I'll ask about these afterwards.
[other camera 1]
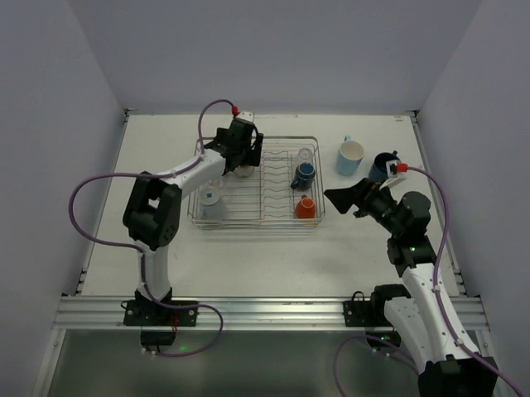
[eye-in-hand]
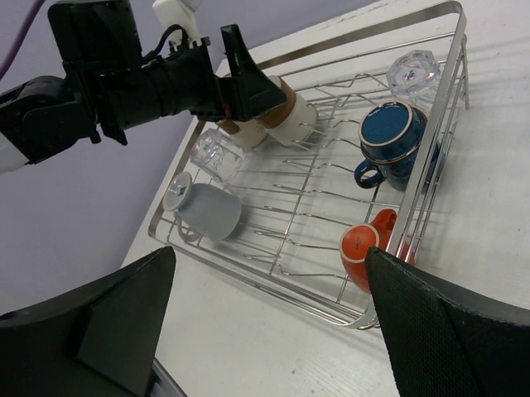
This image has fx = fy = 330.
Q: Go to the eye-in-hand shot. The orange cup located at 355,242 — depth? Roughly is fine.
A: 0.30 metres
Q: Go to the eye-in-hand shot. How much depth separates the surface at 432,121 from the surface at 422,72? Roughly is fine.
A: 0.04 metres
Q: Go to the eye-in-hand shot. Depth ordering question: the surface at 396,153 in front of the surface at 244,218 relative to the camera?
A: yes
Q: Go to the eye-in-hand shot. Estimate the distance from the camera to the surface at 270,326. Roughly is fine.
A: 0.42 metres
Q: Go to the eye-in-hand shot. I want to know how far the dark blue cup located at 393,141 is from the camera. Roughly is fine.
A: 0.28 metres
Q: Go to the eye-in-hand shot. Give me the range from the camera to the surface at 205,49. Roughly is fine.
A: 0.33 metres
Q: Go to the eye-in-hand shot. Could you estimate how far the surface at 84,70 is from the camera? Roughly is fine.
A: 0.28 metres
